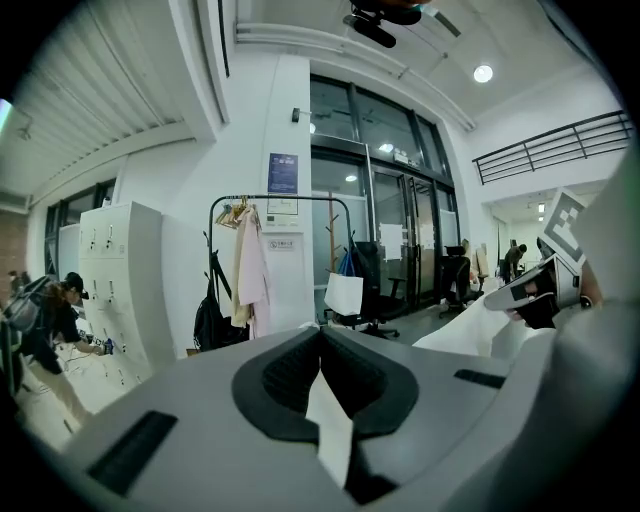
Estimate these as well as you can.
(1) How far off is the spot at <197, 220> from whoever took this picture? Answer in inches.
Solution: 47.6 inches.
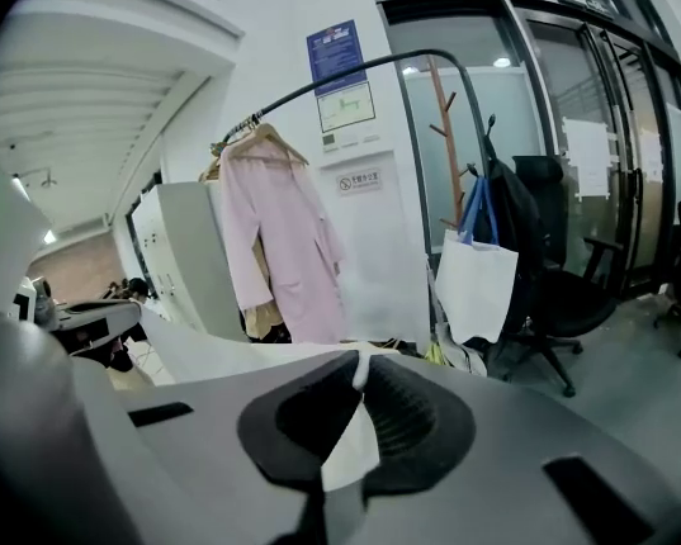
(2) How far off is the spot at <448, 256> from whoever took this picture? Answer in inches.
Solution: 22.0 inches.
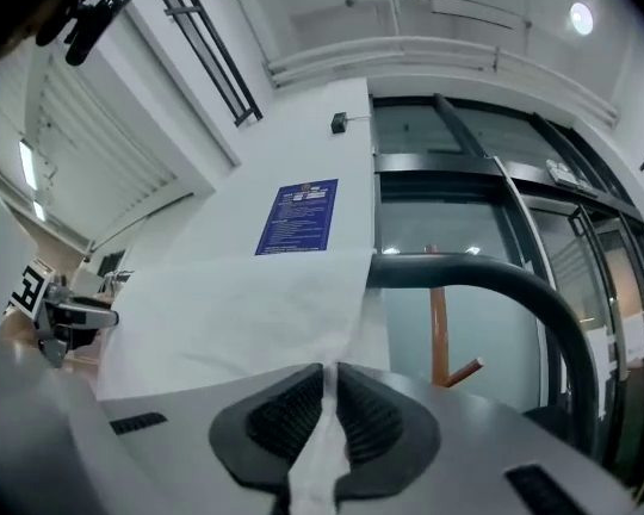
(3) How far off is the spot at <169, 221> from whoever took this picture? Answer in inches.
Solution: 49.0 inches.
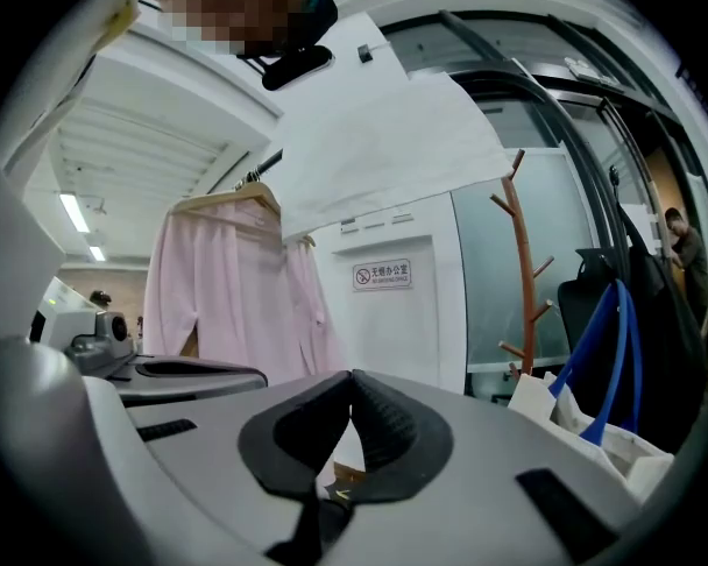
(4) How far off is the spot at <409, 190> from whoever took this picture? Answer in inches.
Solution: 8.8 inches.
